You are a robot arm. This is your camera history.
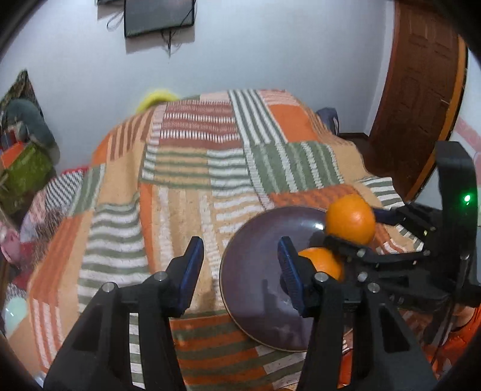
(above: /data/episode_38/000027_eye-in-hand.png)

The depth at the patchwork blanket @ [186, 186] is 29.1cm.
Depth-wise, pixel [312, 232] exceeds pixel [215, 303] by 5.8cm.
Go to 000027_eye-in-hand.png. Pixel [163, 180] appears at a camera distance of 28.0cm.
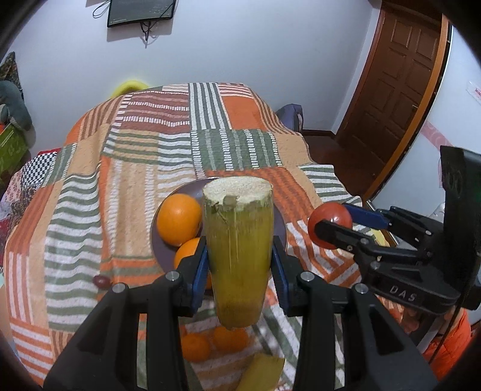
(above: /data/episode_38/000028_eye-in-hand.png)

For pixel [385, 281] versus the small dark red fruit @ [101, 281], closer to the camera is pixel [385, 281].
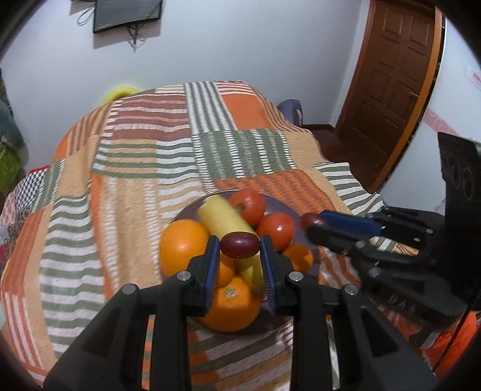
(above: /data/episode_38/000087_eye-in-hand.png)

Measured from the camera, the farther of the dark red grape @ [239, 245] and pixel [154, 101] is pixel [154, 101].
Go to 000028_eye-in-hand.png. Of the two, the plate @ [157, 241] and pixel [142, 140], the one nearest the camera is the plate @ [157, 241].
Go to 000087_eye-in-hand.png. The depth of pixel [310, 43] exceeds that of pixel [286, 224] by 89.1cm.
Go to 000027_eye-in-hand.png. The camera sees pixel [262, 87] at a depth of 114.4cm.
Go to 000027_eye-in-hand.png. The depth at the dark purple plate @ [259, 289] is 18.8cm.
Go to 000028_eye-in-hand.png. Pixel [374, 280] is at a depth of 7.9cm.
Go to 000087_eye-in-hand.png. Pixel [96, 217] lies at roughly 19.1cm from the camera.
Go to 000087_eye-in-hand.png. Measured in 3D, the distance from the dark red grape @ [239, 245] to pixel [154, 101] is 45.1cm.
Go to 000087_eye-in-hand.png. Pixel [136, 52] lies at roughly 70.7cm from the camera.
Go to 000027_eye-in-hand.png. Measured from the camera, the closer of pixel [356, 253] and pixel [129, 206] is pixel [356, 253].
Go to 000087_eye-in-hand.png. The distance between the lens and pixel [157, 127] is 35.5cm.
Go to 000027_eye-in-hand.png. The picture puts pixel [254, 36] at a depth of 85.2cm.
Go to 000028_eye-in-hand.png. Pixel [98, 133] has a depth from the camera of 30.4cm.
